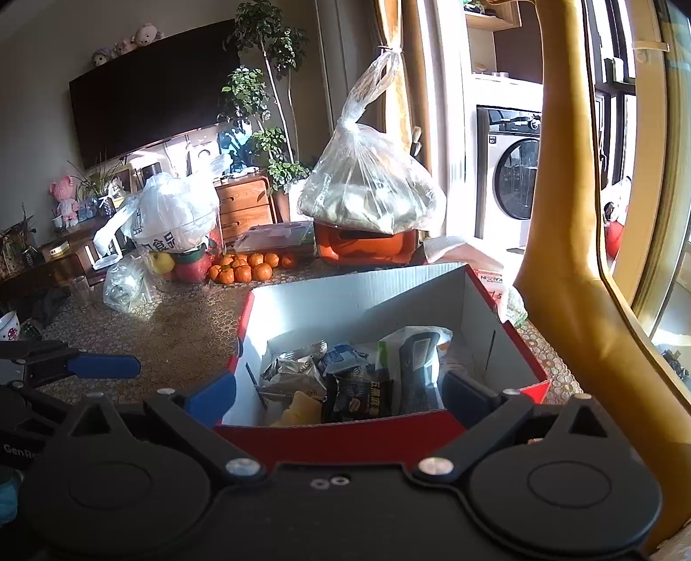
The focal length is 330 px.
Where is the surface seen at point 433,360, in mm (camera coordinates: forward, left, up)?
(275, -77, -70)

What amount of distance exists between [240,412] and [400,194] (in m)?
0.394

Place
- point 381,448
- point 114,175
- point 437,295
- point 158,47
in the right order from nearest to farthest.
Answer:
point 381,448 → point 437,295 → point 158,47 → point 114,175

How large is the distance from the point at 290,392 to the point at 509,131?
5.452ft

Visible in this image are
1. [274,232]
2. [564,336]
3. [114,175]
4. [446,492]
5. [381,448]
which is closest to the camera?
[446,492]

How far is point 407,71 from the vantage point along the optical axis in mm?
1328

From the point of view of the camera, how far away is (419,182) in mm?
497

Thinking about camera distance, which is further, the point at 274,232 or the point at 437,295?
the point at 274,232

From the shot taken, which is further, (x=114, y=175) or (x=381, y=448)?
(x=114, y=175)

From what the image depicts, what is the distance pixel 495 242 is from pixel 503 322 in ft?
5.243

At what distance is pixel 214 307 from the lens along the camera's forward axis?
0.573 m

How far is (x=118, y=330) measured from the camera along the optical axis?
1.763 ft

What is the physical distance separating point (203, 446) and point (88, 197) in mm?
2460

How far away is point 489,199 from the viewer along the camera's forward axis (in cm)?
158.2

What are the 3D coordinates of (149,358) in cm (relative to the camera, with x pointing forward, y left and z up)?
(45.7, 32.1, -12.4)

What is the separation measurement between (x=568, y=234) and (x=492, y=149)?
1177 millimetres

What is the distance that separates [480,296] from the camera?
347 mm

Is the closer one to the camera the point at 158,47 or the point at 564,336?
the point at 564,336

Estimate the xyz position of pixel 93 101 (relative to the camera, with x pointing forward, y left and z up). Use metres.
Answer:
(1.381, 1.589, 1.173)

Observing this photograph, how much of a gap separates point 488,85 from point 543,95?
113.2 cm

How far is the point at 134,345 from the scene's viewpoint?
491 mm

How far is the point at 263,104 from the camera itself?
1555 millimetres

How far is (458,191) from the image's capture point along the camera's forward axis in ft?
5.102
